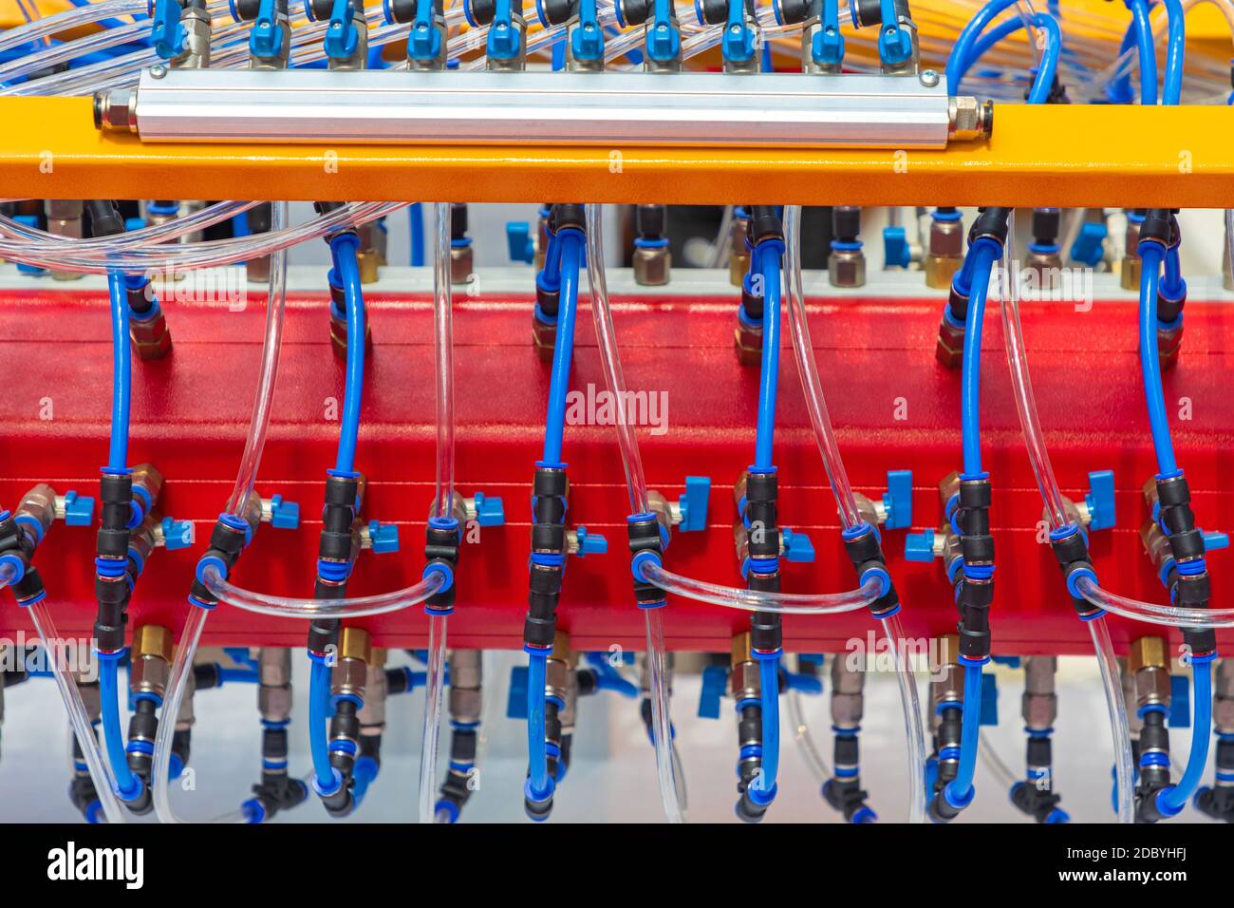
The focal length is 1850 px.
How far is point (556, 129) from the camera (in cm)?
68.7
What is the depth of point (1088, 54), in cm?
95.5
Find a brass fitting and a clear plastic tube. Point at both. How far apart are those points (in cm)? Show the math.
Brass fitting: at (1150, 670), depth ~ 85.1 cm
Clear plastic tube: at (813, 378), depth ~ 78.0 cm
Gap in the image plane ~ 20.8 cm
Depth gap = 85.1 - 78.0 = 7.1 cm
Distance = sqrt(gap in the image plane**2 + depth gap**2) = sqrt(20.8**2 + 7.1**2) = 22.0 cm
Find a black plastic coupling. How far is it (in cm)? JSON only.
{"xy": [870, 562], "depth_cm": 78.6}
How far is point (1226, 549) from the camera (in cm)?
82.4
